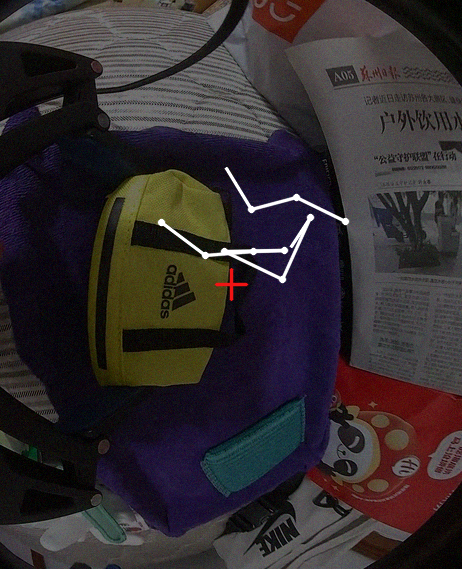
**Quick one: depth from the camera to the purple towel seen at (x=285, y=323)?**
about 18.4cm

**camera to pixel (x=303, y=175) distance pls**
about 14.9cm

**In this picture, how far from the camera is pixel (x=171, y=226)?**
about 9.3cm

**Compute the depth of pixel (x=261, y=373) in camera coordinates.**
about 17.7cm

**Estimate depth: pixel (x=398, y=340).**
about 14.2cm

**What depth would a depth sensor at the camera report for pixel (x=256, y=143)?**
about 11.9cm

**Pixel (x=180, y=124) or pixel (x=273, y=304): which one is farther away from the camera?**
pixel (x=273, y=304)

